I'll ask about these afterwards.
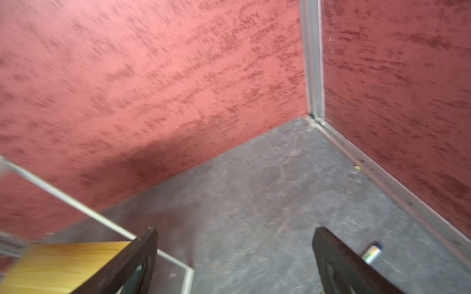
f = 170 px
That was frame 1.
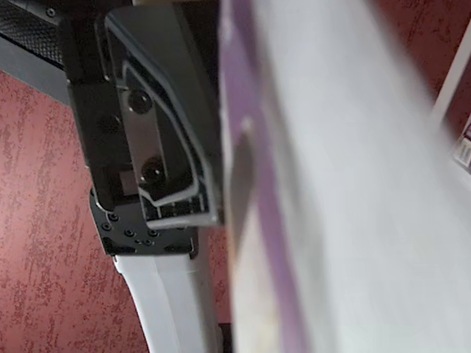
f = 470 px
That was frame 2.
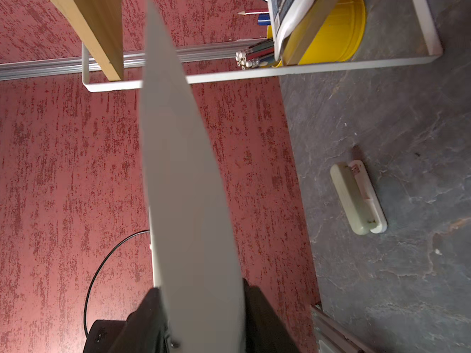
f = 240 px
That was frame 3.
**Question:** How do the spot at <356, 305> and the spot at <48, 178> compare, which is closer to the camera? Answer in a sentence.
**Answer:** The spot at <356, 305> is closer to the camera.

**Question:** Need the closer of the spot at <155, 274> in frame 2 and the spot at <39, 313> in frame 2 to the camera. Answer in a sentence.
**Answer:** The spot at <155, 274> in frame 2 is closer.

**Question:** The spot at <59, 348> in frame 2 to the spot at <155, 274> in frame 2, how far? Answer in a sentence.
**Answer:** That's roughly 0.610 metres.

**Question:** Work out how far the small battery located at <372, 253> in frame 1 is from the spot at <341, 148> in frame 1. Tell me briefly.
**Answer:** Roughly 0.218 metres.

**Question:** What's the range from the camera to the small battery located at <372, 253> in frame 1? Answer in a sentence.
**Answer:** I'd say 0.254 metres.

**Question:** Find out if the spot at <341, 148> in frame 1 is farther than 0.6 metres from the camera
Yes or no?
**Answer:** No.

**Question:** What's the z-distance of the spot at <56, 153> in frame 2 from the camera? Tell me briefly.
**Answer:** 0.750 metres.

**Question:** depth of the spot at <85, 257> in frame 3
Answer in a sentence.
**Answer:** It's 0.611 metres away.

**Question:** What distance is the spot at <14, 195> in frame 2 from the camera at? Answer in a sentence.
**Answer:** It's about 0.764 metres away.

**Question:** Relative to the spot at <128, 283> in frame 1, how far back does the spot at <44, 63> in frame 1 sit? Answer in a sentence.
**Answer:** It's 0.274 metres farther away.

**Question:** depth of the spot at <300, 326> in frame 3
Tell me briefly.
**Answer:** Depth: 0.664 metres.

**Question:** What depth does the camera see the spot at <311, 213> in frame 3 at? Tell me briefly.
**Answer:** Close to 0.609 metres.

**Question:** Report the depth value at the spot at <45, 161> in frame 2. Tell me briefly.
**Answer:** Looks like 0.752 metres.

